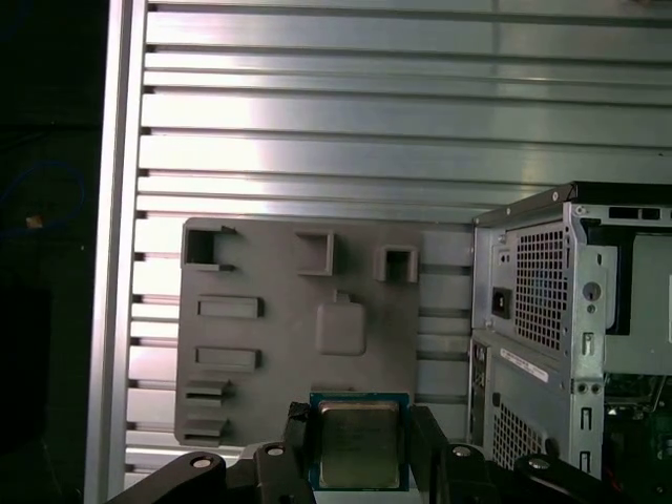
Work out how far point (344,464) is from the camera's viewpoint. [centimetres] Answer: 14.9
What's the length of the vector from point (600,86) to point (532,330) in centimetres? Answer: 26.0
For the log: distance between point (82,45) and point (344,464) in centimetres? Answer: 151.9
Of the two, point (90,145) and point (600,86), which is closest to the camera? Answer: point (600,86)
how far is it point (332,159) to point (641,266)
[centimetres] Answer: 25.6
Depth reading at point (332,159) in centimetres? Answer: 38.9
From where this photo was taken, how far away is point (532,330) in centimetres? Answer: 28.4
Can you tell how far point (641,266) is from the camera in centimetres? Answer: 22.4
